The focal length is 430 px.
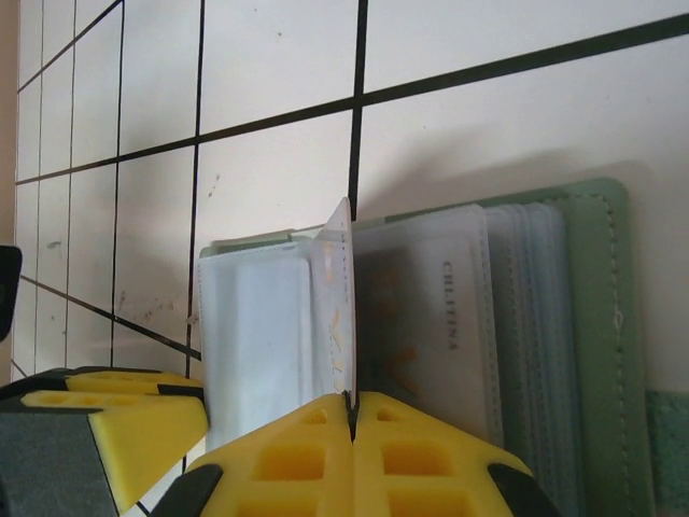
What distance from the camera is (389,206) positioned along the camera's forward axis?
12.4cm

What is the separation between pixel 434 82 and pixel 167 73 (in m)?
0.166

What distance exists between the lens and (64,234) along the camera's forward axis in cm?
34.6

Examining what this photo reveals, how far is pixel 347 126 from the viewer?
5.31 inches

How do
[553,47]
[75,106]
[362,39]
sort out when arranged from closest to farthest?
[553,47]
[362,39]
[75,106]

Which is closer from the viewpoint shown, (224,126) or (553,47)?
(553,47)

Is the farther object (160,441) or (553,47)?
(160,441)

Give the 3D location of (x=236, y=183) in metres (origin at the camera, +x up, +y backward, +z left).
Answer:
(0.033, -0.177, 0.045)

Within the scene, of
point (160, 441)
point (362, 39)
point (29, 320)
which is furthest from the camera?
point (29, 320)

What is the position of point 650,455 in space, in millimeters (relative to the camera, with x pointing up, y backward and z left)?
(-37, -81, -59)

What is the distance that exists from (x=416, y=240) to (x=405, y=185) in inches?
0.87

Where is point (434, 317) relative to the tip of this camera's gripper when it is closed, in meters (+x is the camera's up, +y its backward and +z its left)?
(0.022, -0.007, -0.019)

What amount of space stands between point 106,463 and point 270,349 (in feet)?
0.218

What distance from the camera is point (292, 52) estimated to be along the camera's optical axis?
0.153 m

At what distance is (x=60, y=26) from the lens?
355mm

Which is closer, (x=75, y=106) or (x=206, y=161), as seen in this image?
(x=206, y=161)

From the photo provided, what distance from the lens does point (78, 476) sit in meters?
0.141

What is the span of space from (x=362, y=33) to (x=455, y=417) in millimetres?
113

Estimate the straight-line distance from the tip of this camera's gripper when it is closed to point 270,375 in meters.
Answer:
0.061

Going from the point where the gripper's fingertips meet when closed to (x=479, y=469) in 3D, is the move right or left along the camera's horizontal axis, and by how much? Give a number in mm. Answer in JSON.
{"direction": "right", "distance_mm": 17}

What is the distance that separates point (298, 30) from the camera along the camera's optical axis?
0.150 metres

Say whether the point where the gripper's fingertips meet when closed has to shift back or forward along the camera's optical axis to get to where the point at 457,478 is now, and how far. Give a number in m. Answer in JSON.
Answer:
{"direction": "back", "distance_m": 0.034}

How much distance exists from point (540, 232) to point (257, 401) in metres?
0.110

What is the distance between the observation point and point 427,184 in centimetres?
11.5

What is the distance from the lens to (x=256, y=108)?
0.549 ft

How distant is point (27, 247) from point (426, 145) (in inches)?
18.70

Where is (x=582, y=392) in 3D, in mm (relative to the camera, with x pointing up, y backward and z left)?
(-27, -88, -50)
